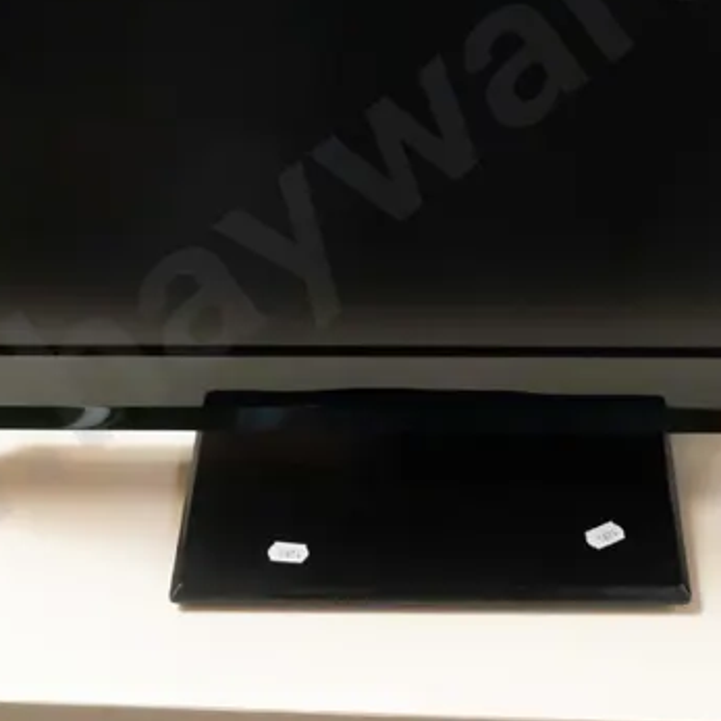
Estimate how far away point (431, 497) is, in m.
0.783
